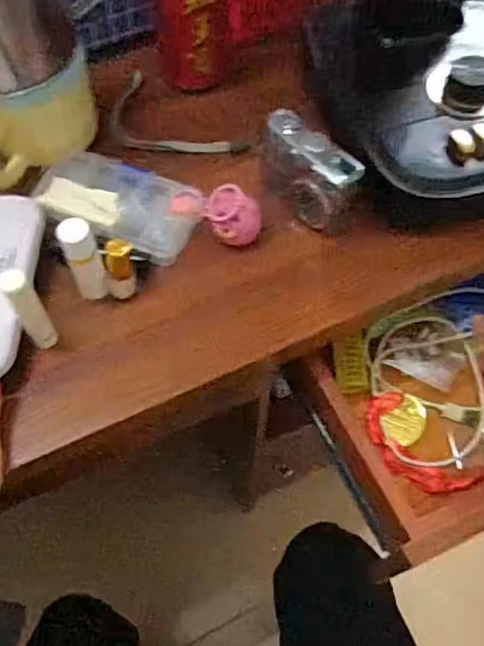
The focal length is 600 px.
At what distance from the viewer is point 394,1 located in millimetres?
525

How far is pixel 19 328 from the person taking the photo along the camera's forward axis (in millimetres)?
418

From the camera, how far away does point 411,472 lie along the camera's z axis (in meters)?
0.519

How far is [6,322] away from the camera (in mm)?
410

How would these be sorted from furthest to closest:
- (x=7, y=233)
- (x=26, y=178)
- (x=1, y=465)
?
(x=26, y=178)
(x=7, y=233)
(x=1, y=465)

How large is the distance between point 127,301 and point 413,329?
0.912 feet

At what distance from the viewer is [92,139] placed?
52.3cm

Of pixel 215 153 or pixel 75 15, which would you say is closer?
pixel 75 15

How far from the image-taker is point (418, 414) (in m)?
0.541

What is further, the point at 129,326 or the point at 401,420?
the point at 401,420

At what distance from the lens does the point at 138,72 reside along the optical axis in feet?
1.870

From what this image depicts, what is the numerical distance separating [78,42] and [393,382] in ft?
1.287

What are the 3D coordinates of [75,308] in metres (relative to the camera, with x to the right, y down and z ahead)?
(-0.128, -0.011, 0.455)

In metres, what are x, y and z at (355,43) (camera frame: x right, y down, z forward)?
(0.096, -0.236, 0.538)

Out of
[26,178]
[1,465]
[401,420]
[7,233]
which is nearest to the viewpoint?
[1,465]

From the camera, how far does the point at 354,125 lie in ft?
1.823

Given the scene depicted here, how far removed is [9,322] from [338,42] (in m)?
0.364

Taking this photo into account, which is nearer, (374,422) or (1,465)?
(1,465)

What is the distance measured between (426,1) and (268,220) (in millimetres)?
224

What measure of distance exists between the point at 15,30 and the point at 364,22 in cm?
28.4

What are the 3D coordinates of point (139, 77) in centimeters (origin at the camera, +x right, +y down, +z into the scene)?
(-9.6, -22.5, 57.1)

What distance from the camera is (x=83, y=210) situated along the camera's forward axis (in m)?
0.476

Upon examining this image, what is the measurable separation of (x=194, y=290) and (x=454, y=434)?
26.8 centimetres
